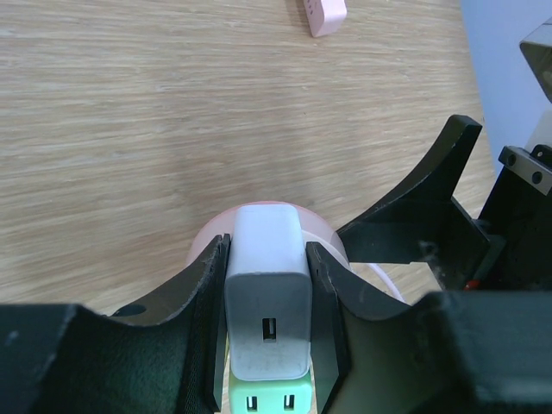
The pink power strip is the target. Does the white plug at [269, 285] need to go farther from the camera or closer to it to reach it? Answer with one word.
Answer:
Farther.
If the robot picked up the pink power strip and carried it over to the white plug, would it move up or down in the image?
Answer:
Down.
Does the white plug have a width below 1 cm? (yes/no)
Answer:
No.
